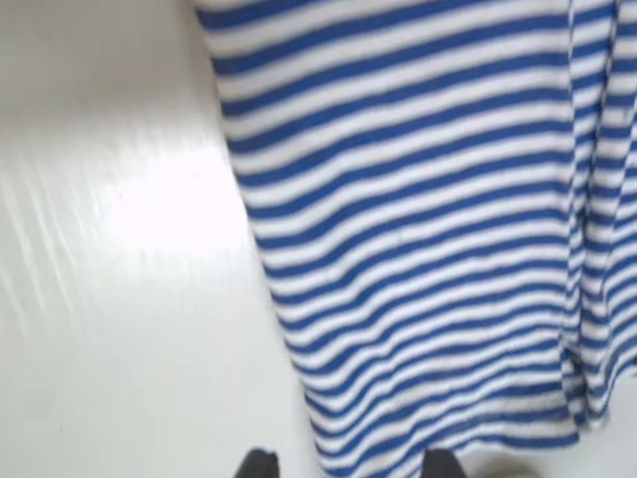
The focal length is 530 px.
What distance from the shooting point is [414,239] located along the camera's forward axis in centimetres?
16.7

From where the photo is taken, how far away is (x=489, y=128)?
0.151 m

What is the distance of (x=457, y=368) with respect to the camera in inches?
8.05

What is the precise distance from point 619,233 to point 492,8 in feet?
0.332

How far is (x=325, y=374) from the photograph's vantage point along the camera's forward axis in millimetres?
184

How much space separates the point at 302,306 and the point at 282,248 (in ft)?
0.071

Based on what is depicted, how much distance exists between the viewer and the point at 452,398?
0.212 metres

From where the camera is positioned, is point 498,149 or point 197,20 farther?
point 498,149

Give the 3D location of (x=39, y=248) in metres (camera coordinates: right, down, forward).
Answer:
(-0.071, 0.002, 0.143)

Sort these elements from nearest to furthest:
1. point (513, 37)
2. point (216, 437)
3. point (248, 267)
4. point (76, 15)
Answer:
1. point (76, 15)
2. point (513, 37)
3. point (248, 267)
4. point (216, 437)

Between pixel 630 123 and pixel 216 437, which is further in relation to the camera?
pixel 216 437

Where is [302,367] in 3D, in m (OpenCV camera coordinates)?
(-0.004, 0.038, 0.182)

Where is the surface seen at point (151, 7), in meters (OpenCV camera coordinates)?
(-0.038, -0.049, 0.118)

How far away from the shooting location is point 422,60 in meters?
0.136

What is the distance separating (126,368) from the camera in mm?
172

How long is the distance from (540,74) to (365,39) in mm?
53

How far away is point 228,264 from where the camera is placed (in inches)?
6.32

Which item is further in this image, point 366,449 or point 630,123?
point 366,449

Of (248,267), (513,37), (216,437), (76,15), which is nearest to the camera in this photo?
(76,15)

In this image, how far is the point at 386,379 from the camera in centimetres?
19.6

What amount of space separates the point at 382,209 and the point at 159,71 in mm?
72

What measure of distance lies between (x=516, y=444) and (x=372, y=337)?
0.302 ft

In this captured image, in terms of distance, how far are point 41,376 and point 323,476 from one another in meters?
0.112
